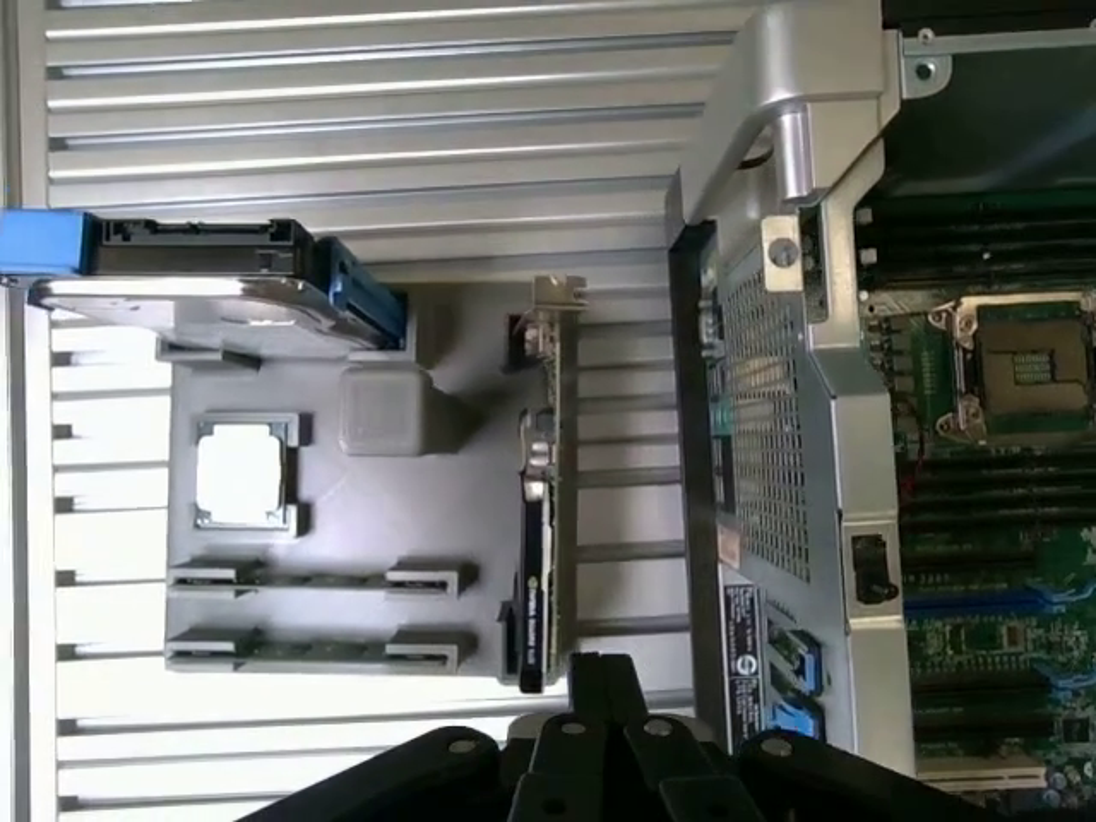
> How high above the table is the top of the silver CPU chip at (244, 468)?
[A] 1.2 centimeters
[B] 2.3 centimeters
B
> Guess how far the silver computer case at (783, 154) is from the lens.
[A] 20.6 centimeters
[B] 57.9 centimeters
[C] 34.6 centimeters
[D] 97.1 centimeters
A
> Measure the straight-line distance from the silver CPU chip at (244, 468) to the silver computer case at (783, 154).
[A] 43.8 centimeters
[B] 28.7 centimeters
B
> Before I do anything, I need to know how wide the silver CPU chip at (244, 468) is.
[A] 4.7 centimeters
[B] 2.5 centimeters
A
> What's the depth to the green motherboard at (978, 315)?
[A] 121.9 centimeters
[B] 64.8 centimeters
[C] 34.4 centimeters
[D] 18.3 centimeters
C
